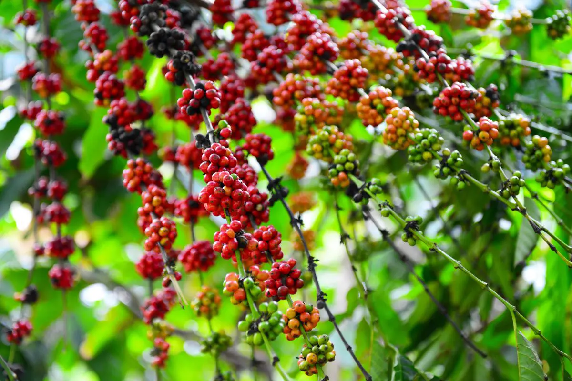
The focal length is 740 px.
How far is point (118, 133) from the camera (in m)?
1.046
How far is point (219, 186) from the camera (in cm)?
80.9
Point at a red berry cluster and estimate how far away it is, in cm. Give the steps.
Position in the image: (455, 101)
Edges: (433, 111), (477, 92)
Size in the image = sqrt((477 - 433)**2 + (111 - 92)**2) = 48 px
Physical size ~ 6.0 cm
Depth = focal length * physical size / size in the image = 740 * 6.0 / 48 = 92.5 cm
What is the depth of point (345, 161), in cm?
96.4
